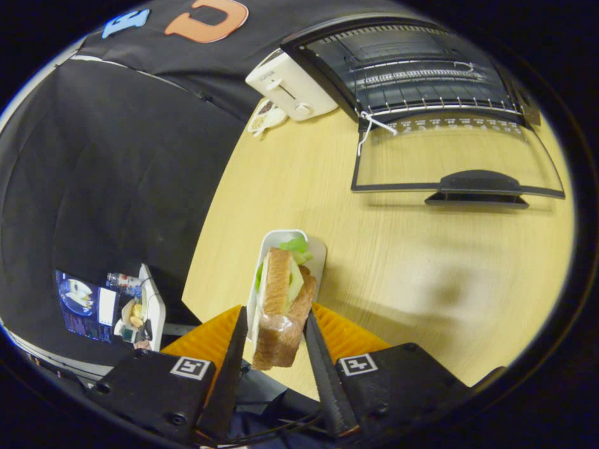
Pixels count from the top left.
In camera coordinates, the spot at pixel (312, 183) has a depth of 29.8 centimetres.
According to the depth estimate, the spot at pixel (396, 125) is 24.5 centimetres from the camera.
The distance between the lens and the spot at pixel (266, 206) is 33.9 centimetres.
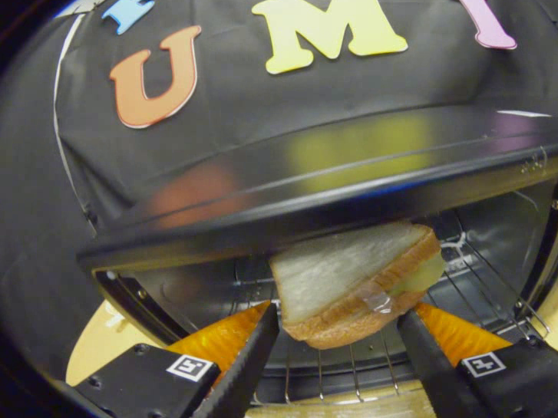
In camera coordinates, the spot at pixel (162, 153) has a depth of 59.1 centimetres.
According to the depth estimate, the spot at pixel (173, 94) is 55.3 centimetres from the camera.
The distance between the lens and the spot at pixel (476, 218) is 17.6 centimetres.
